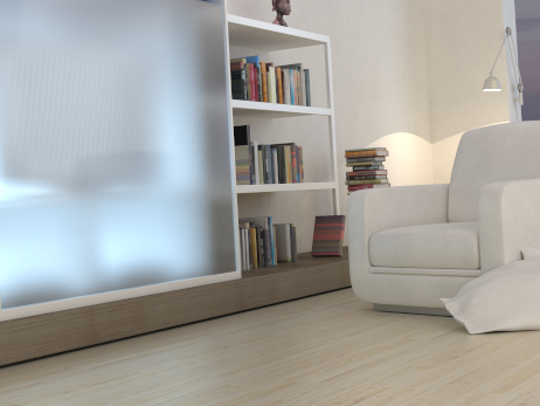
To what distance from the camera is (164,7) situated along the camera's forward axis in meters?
4.68

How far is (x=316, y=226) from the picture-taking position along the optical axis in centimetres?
660

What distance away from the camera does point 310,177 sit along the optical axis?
7277mm

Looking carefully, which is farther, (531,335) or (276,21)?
(276,21)

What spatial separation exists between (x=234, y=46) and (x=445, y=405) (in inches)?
161

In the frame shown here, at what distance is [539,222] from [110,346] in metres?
1.86

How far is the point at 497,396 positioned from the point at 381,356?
2.58ft

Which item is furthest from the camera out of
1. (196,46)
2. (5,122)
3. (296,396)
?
(196,46)

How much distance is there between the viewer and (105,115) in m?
4.29

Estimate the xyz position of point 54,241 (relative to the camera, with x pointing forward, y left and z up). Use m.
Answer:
(3.98, 0.84, -0.15)

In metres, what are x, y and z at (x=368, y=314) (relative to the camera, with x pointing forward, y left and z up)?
(4.81, -0.45, -0.51)

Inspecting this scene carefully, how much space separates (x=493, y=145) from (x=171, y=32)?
1663 mm

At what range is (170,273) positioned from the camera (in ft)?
15.2

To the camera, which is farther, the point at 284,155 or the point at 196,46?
the point at 284,155

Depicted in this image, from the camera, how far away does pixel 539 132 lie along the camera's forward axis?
492 centimetres

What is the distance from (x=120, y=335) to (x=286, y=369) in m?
1.09

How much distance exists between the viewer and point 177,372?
11.3 feet

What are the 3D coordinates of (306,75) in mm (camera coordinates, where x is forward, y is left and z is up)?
(6443, -228, 793)

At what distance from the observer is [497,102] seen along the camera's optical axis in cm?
897

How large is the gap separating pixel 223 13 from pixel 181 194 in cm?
100

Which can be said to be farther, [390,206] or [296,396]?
[390,206]

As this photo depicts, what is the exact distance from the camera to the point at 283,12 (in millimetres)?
6464

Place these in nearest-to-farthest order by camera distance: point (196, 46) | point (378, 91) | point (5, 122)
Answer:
point (5, 122) < point (196, 46) < point (378, 91)
